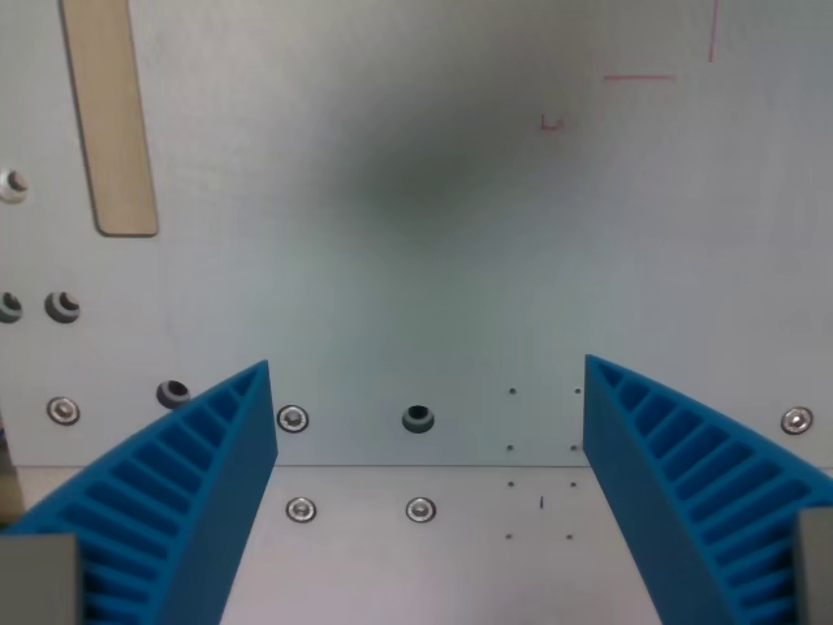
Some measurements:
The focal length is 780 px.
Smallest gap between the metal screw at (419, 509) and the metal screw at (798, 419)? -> 20.3 centimeters
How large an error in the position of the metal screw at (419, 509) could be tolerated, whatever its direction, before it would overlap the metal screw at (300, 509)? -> 5.4 centimeters
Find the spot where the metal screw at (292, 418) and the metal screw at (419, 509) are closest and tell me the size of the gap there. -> 7.7 centimeters
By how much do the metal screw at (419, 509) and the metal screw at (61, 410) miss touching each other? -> 19.2 centimeters
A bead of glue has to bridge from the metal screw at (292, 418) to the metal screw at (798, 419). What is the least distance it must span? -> 26.7 centimeters
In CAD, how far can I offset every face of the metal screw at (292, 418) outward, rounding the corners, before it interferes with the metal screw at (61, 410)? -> 11.0 centimeters
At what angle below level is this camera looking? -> 68°
